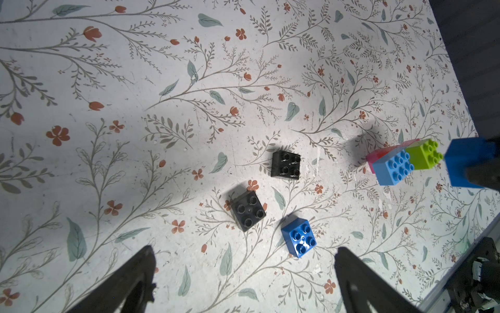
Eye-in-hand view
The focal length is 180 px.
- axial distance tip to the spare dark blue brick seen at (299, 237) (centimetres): 8.4
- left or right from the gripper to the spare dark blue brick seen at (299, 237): right
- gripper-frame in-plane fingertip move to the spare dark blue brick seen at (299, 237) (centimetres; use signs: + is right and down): [5.9, 8.7]
